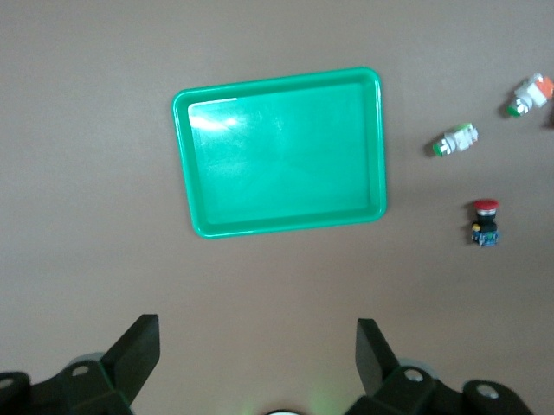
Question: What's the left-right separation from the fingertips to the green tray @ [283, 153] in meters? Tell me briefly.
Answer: Maybe 0.016 metres to the right.

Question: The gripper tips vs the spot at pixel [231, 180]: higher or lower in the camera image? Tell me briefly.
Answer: The gripper tips are lower in the camera image.

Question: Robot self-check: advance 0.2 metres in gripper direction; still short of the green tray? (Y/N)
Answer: Y

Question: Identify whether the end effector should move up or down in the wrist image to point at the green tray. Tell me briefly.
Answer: Up, toward the green tray.

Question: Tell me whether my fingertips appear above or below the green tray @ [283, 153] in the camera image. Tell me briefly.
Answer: The fingertips appear below the green tray @ [283, 153] in the camera image.

